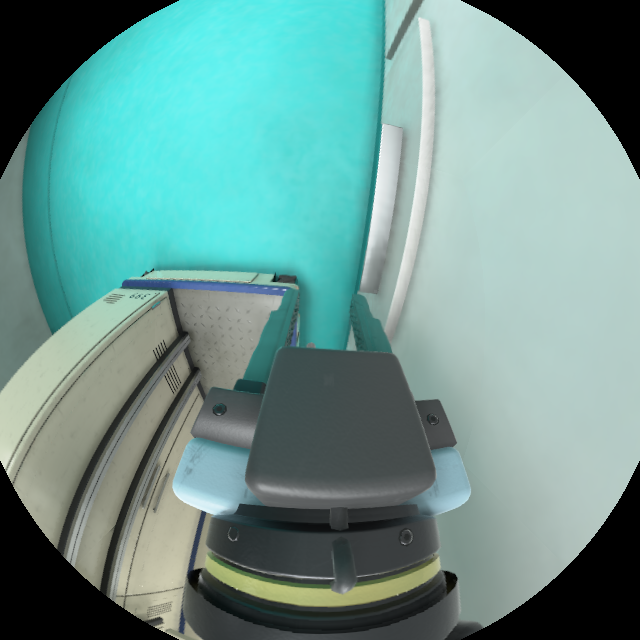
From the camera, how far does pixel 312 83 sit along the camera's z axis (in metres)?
0.306

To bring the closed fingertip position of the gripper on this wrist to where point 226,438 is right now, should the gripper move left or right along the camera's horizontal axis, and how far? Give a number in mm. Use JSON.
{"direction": "left", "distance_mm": 29}

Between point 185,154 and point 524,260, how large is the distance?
0.772 meters

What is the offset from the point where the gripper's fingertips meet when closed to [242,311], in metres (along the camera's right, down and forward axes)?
(-0.193, -0.005, 0.322)

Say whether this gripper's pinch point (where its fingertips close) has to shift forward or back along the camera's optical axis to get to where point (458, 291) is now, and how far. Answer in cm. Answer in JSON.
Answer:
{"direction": "back", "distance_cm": 3.3}

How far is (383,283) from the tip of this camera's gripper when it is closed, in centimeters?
15.2

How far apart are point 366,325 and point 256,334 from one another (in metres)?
0.444

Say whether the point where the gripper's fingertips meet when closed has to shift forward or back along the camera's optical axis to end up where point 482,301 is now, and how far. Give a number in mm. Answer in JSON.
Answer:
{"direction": "back", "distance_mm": 61}

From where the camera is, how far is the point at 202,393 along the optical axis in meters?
0.652

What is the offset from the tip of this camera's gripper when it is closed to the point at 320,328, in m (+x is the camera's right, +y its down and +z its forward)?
(-0.002, 0.043, 0.529)

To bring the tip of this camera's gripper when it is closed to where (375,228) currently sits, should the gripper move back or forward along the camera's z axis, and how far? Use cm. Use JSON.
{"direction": "forward", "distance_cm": 9.8}

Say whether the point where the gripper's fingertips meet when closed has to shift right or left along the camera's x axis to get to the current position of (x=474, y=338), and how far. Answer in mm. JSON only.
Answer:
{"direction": "right", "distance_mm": 98}

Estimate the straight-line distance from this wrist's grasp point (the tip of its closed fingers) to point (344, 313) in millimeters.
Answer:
503

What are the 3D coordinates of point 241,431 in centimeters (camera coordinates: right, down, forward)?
(-2.2, 3.1, 5.0)

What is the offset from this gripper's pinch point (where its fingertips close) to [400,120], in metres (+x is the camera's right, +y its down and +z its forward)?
(0.111, -0.271, 0.021)

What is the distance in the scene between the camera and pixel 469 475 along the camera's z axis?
0.271 feet

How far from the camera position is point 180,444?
46.6cm

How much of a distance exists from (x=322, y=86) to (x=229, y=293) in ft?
2.052

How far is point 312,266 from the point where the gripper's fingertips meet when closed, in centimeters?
44.6

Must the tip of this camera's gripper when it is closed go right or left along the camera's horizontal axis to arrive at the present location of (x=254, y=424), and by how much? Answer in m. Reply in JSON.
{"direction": "left", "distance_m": 0.023}
